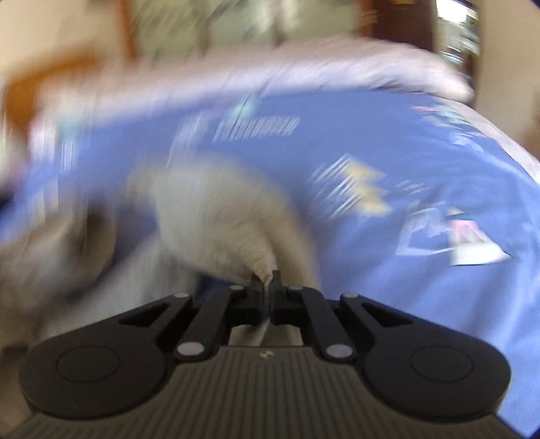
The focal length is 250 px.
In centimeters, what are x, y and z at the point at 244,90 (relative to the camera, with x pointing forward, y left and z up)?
(69.7, 6.6, 38.7)

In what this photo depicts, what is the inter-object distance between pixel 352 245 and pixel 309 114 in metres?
0.41

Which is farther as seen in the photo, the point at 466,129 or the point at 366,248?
the point at 466,129

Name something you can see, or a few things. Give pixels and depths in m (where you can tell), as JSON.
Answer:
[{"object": "grey pants", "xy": [216, 209]}, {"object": "bed", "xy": [371, 142], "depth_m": 0.422}]

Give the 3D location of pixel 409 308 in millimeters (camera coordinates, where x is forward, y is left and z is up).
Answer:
(185, -126, -81)

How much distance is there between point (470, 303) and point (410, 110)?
1.820 feet

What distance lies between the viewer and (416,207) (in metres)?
0.28

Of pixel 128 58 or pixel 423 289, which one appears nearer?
pixel 423 289

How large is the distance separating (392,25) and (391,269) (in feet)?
8.18

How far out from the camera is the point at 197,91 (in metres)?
0.70

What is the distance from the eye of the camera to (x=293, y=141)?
445 mm

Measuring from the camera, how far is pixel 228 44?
1.71 metres

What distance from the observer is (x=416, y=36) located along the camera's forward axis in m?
1.61

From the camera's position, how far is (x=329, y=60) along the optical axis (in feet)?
2.14

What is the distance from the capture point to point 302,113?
55.6cm

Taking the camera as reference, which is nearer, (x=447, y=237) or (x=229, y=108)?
(x=447, y=237)

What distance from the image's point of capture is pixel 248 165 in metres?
0.39

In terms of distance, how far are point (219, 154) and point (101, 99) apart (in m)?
0.83
